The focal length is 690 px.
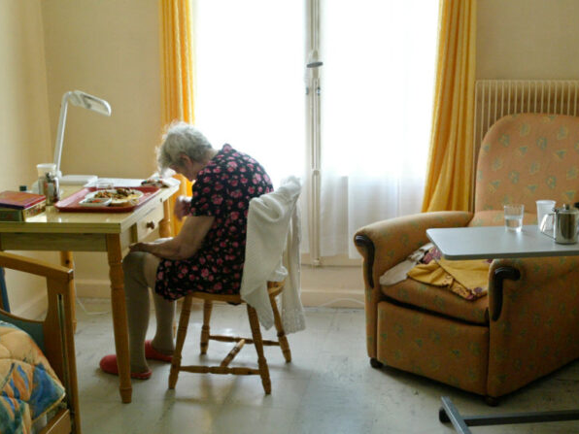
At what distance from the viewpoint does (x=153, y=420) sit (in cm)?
252

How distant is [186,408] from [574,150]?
194 centimetres

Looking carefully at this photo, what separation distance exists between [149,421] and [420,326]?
108 centimetres

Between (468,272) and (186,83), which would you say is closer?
(468,272)

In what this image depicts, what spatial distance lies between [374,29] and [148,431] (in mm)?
2108

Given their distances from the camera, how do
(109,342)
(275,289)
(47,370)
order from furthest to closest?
(109,342), (275,289), (47,370)

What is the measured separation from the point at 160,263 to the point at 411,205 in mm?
1389

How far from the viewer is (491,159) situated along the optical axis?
3.13m

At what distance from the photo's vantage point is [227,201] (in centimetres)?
260

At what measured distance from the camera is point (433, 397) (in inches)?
105

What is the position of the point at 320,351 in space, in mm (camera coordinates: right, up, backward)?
(138, -610, -3107)

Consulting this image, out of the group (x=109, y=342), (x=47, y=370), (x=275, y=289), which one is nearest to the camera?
(x=47, y=370)

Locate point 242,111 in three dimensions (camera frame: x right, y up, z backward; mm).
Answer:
(-241, 542, -3520)

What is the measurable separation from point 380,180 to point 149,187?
3.88ft

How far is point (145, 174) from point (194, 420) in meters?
1.57

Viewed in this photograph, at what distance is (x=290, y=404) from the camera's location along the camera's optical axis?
2.62 meters

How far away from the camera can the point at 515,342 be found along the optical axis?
8.31 ft

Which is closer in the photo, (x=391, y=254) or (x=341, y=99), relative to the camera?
(x=391, y=254)

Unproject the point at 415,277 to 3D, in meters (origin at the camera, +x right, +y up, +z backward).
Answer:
(0.50, -0.24, -2.71)

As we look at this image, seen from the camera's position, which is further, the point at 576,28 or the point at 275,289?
the point at 576,28

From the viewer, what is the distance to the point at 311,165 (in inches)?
140

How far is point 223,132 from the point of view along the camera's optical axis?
3.56m

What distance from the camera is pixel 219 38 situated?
346 centimetres
